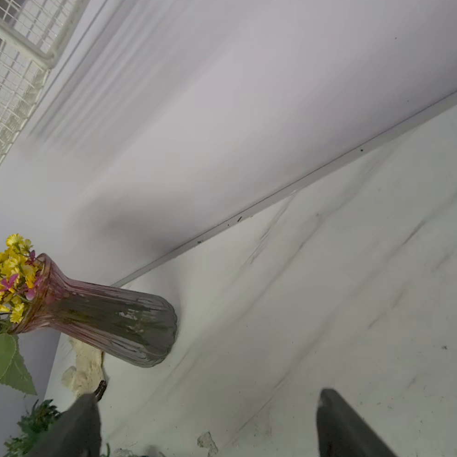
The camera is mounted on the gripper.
Counting only the direction the gripper points, the vase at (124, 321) is ahead of the jaw tips by 27.4 centimetres.
